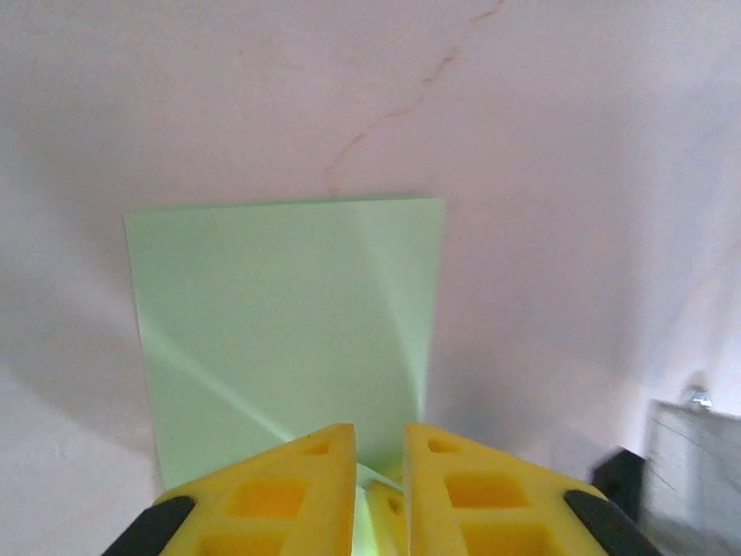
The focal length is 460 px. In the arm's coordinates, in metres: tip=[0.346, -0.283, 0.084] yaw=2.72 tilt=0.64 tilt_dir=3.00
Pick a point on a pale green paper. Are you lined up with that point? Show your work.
Pale green paper: at (284, 313)
Where the gripper would land, going straight down: (262, 346)
Error right in the picture ≈ 0.008 m
Error up in the picture ≈ 0.009 m
Picture right, in the arm's axes = (cos(yaw), sin(yaw)) = (cos(2.72), sin(2.72)) = (-0.912, 0.409)
Picture up, in the arm's axes = (-sin(yaw), cos(yaw)) = (-0.409, -0.912)
Move = error right × picture right + error up × picture up = 0.008 × (-0.912, 0.409) + 0.009 × (-0.409, -0.912) = (-0.011, -0.005) m
New position = tip + move = (0.346, -0.283) + (-0.011, -0.005) = (0.335, -0.288) m
Length of the move = √((-0.011)² + (-0.005)²) = 0.012 m
Lined up (within 0.02 m)? 0.012 < 0.02, so yes
